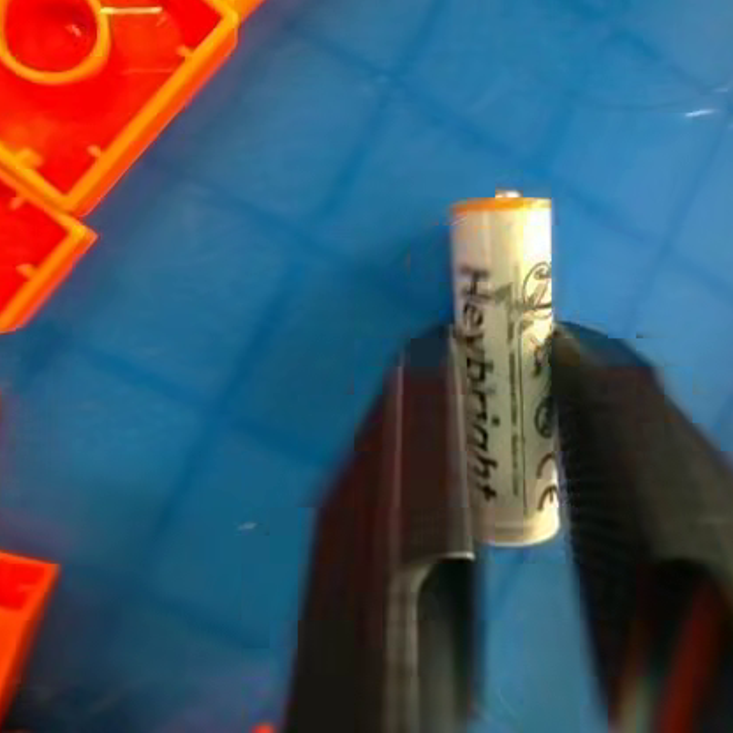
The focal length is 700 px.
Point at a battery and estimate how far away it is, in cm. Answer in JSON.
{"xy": [508, 367], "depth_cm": 9.3}
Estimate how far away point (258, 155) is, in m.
0.10
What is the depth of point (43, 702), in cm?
9.9
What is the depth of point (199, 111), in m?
0.10
